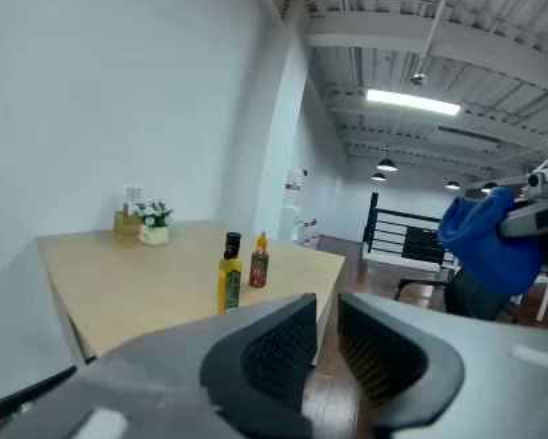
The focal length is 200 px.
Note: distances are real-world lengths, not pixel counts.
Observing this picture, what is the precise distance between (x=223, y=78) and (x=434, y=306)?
3.007 metres

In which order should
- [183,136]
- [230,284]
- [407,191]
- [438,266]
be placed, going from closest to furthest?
[230,284], [183,136], [438,266], [407,191]

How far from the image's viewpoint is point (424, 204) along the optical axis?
13.241 ft

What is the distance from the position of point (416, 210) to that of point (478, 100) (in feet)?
9.583

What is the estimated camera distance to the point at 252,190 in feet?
5.324

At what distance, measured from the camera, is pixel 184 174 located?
1218mm

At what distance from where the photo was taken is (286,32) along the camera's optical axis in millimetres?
1384

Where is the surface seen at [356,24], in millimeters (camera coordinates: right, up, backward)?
(707, 1869, -1282)

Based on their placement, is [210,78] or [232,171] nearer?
[210,78]

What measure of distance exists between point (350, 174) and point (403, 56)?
3.054 meters

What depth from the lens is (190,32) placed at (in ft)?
2.812

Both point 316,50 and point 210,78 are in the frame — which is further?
point 316,50

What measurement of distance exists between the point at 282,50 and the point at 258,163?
105.9 cm

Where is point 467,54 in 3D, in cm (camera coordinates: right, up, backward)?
(166.3, 145.6, -88.8)

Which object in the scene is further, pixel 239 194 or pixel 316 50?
pixel 316 50

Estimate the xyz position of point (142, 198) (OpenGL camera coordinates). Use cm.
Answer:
(-69.6, 9.3, -100.6)

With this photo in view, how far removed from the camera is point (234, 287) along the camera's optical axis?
0.517 metres

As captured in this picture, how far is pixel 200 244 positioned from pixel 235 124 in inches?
39.95

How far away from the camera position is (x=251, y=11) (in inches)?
44.67

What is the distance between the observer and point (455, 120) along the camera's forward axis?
2.273 m

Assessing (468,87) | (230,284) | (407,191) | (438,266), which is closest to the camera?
(230,284)

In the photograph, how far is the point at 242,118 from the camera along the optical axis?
153.6 cm

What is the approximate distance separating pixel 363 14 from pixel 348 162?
3.506 metres
